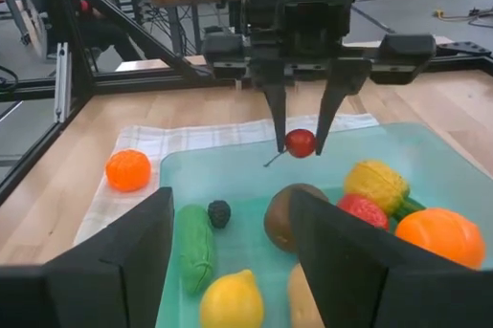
Pushing the small dark berry to the lemon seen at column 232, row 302 moves it, in depth from the camera, closer
The vertical direction in the picture that takes the lemon to the small dark berry is up.
Considering only the image's vertical axis, the way the lemon lies from the green vegetable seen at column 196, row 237 is down.
